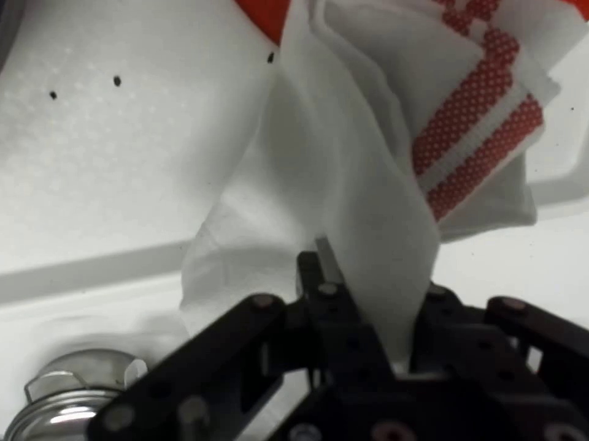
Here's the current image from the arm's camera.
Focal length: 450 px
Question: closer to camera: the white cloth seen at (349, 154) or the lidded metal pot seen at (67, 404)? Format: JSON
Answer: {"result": "white cloth"}

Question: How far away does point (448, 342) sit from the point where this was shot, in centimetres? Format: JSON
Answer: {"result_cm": 10}

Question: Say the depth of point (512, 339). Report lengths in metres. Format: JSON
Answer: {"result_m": 0.12}

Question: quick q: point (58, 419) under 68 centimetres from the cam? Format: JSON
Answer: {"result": true}

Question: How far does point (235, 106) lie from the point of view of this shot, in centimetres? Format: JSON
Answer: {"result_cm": 25}

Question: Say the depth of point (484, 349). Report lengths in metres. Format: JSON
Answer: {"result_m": 0.10}

